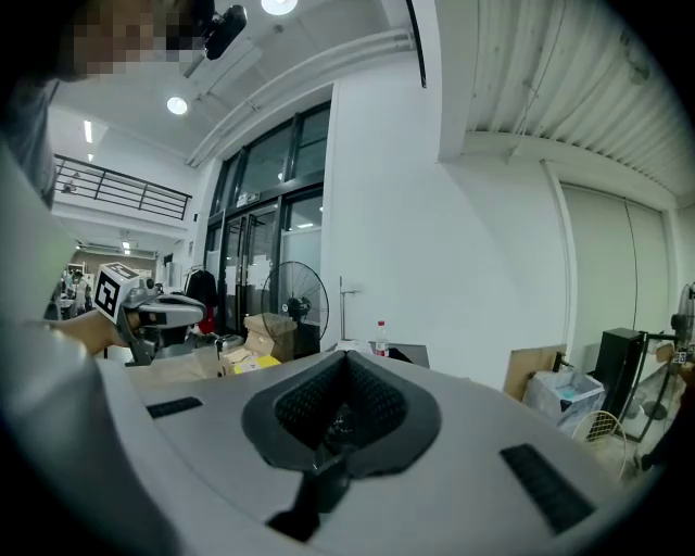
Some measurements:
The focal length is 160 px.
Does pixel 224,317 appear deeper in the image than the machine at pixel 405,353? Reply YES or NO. YES
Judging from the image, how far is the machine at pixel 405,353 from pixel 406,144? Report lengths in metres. Straight line: 1.766 m.
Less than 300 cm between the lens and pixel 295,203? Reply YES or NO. YES
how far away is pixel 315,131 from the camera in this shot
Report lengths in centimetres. Close to 230.2 cm.
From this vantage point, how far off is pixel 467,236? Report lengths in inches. About 43.2 in from the camera.
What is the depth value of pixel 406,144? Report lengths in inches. Estimated at 50.9 in.
